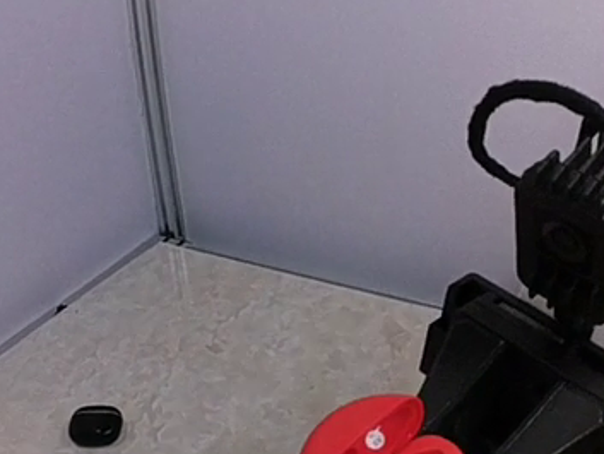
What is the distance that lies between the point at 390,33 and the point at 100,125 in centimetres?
42.3

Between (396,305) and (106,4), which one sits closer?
(396,305)

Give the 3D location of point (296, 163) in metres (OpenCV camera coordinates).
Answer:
(-0.007, -0.087, 0.832)

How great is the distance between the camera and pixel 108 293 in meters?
0.795

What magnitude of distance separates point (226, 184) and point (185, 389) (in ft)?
1.248

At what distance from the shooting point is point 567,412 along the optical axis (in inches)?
6.76

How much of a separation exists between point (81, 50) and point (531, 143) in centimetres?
59.0

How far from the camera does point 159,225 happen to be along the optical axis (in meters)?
0.978

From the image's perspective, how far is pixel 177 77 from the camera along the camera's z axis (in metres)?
0.872

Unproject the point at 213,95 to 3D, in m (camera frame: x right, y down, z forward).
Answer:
(-0.128, -0.190, 0.854)

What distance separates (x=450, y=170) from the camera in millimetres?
725

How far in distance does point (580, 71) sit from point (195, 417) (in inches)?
21.42

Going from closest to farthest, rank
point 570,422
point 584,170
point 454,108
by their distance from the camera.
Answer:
point 584,170 → point 570,422 → point 454,108

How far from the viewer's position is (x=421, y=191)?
0.757m

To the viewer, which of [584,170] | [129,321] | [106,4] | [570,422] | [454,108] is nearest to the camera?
[584,170]

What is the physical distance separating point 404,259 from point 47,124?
511mm

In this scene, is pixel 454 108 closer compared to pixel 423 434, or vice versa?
pixel 423 434

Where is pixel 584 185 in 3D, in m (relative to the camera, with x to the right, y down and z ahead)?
(0.073, -0.011, 0.146)

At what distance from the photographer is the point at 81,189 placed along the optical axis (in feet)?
2.670

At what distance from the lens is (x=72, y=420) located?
0.545 meters

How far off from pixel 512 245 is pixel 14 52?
0.662m

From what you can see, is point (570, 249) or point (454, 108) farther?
point (454, 108)

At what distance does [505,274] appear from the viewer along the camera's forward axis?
742mm
